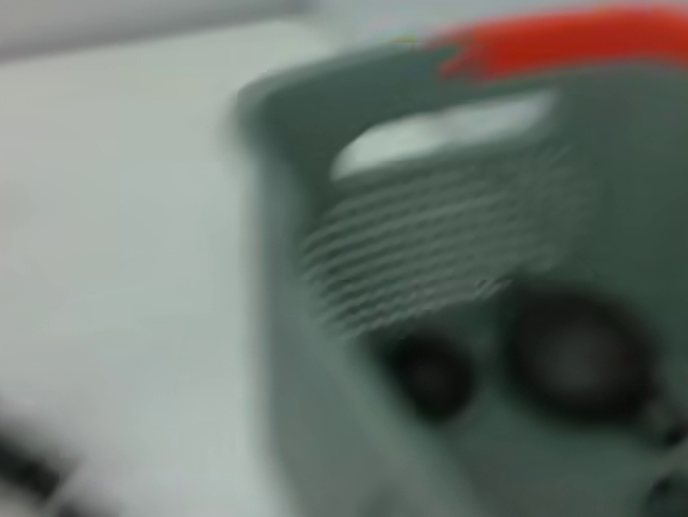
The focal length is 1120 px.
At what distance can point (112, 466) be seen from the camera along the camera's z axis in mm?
543

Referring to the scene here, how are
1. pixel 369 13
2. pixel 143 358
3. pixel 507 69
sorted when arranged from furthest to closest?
pixel 369 13, pixel 143 358, pixel 507 69

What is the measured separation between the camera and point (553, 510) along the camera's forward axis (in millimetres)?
534

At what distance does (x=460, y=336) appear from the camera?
0.595 metres

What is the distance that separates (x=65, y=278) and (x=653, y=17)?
0.347 meters

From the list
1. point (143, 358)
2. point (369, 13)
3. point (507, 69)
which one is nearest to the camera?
point (507, 69)

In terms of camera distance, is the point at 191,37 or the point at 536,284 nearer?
the point at 536,284

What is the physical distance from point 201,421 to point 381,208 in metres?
0.146

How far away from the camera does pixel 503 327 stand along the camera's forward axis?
1.922 feet

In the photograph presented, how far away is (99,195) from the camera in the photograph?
27.61 inches

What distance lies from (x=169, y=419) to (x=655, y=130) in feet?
0.903

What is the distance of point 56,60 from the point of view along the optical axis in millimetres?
821

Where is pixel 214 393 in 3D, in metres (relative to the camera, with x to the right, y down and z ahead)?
(-0.067, 0.070, 0.583)

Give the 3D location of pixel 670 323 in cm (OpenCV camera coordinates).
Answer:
(16.2, 3.2, 55.6)

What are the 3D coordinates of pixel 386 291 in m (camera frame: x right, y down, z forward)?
(0.021, 0.017, 0.559)

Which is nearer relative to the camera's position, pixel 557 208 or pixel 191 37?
pixel 557 208

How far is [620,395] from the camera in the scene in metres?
0.556

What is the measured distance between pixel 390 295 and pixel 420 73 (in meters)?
0.128

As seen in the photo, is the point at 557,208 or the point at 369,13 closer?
the point at 557,208

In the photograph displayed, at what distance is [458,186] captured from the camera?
1.760ft

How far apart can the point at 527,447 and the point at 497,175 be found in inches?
5.42

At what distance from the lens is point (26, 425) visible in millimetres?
558

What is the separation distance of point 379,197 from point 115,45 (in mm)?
398
